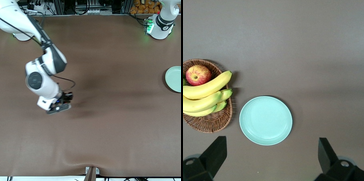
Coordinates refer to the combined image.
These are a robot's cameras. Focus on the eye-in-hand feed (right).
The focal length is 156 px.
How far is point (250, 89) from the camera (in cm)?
58.2
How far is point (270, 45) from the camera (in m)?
0.546
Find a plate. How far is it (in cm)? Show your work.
Location: (266, 120)
Opposite edges: (239, 120), (292, 120)
Apparent span = 292 − 239 = 53 px
Physical span ≈ 20.0 cm
Depth = focal length × physical span / apparent span = 156 × 20.0 / 53 = 58.9 cm
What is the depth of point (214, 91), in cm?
50.4
